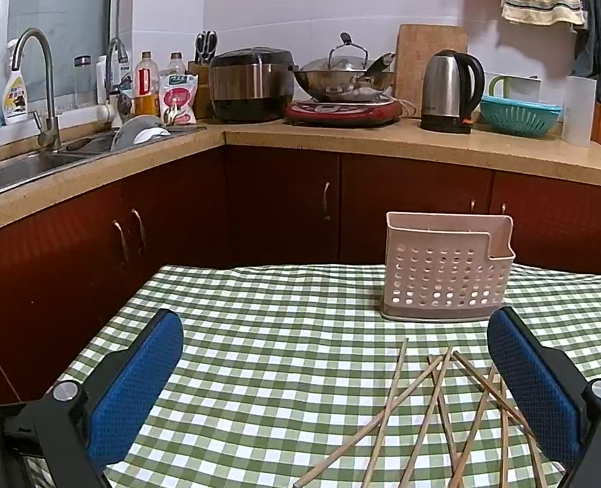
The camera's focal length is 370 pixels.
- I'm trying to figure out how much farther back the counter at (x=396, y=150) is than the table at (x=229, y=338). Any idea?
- 304mm
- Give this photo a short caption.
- Chopsticks scattered on a kitchen table
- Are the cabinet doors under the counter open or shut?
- The cabinet doors are shut.
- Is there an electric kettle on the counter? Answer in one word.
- Yes
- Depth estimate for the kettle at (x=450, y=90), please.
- 875mm
